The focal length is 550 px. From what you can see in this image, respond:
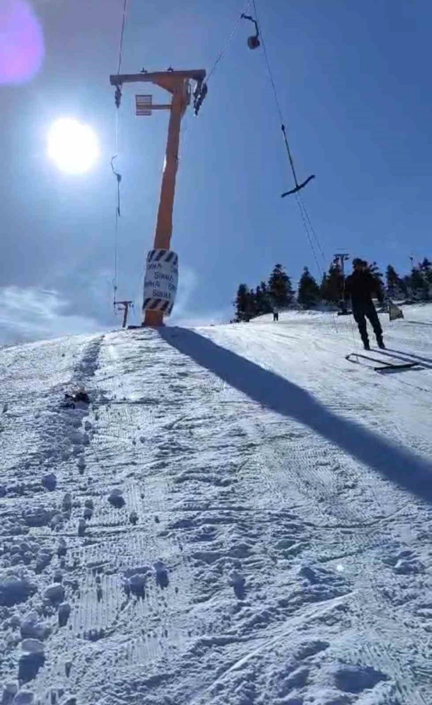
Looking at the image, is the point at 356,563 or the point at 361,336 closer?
the point at 356,563

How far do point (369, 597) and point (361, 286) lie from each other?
897 cm

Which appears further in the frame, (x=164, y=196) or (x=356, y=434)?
(x=164, y=196)

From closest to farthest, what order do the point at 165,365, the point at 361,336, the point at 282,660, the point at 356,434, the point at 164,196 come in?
the point at 282,660, the point at 356,434, the point at 165,365, the point at 361,336, the point at 164,196

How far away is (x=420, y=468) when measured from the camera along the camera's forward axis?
4031 mm

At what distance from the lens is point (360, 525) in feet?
10.4

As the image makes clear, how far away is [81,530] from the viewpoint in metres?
3.14

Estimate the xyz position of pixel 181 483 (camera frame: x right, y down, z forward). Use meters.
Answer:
(-0.24, 0.90, 3.80)

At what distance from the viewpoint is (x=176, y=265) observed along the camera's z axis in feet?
55.7

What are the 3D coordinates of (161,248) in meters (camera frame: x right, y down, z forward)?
(-1.73, -3.31, 17.59)

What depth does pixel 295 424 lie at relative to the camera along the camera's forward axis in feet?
17.5

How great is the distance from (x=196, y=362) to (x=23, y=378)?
2.61m

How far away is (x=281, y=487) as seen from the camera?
372 cm

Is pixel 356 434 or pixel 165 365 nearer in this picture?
pixel 356 434

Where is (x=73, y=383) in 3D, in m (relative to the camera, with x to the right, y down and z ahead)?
(-1.82, 0.40, 7.08)

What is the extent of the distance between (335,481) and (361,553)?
3.21 ft

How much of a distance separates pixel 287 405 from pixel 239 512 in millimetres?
2843

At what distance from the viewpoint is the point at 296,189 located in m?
11.0

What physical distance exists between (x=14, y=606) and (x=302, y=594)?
129 centimetres

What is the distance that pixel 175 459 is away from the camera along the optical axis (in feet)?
14.0

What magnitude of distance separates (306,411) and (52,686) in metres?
4.12

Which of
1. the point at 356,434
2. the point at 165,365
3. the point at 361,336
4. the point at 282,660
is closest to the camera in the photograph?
the point at 282,660

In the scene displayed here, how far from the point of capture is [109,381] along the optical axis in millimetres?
7312
